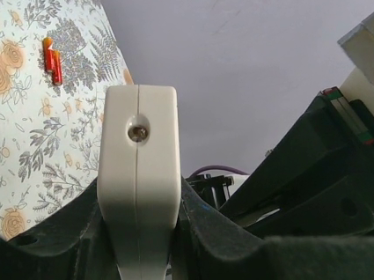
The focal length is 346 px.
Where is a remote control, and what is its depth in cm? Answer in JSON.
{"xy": [138, 150], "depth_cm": 8.2}
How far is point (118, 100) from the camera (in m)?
0.09
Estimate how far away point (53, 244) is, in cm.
7.2
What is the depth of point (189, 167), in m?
0.81
